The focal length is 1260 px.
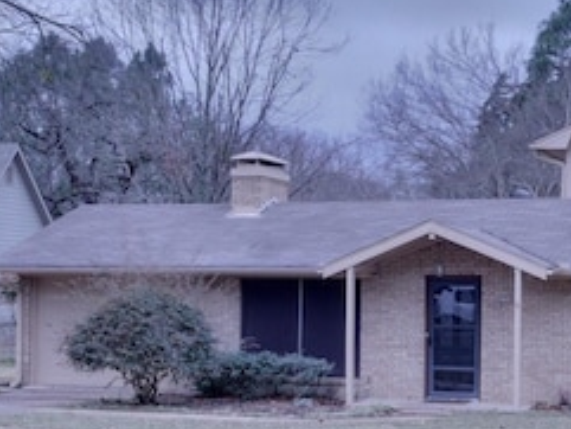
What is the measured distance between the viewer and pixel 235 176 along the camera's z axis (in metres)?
25.9

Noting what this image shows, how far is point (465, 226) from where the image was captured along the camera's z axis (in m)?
21.5

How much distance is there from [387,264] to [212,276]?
3271mm

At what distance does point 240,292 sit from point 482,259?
15.0ft

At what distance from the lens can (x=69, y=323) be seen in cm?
2404

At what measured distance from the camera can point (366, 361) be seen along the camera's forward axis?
69.5ft

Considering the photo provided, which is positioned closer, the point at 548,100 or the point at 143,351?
the point at 143,351

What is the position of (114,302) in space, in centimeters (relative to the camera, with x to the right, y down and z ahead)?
(-264, 137, 1996)

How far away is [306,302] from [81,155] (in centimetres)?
2652

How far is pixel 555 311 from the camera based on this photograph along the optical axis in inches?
786

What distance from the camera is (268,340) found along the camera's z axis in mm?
22238

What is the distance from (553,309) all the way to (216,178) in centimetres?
2072

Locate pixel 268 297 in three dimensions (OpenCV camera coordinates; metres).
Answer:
(-0.28, 1.46, 22.25)

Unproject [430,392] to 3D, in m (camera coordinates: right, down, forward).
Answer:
(2.39, 2.94, 20.75)

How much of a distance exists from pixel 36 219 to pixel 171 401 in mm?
21948

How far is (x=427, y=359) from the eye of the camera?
68.1 feet

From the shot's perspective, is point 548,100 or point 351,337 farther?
point 548,100

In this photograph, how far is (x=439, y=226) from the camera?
19506 mm

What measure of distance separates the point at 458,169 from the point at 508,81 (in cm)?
355

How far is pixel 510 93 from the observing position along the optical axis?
42.8 meters
